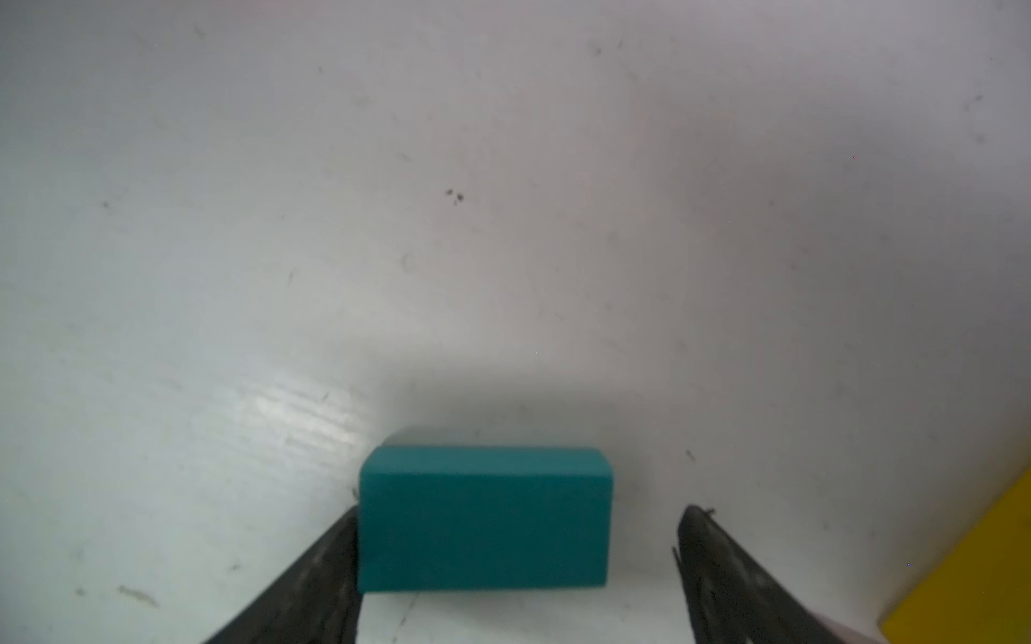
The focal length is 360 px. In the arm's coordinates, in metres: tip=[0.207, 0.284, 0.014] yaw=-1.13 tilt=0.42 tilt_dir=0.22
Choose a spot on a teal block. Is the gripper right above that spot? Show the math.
Teal block: pixel (485, 515)
Spot straight below the gripper: (533, 529)
Error right in the picture: about -0.012 m
Error up in the picture: about 0.009 m
Picture right, in the arm's axes = (cos(yaw), sin(yaw)) = (cos(-1.13), sin(-1.13)) = (0.427, -0.904)
Picture up, in the arm's axes = (-sin(yaw), cos(yaw)) = (0.904, 0.427)
Move = error right * picture right + error up * picture up = -0.012 * (0.427, -0.904) + 0.009 * (0.904, 0.427) = (0.003, 0.015) m
Target = tip + move = (0.207, 0.284) + (0.003, 0.015) = (0.210, 0.299) m
Distance to move = sqrt(0.003^2 + 0.015^2) = 0.015 m
Lined up (within 0.02 m)? 0.015 < 0.02, so yes
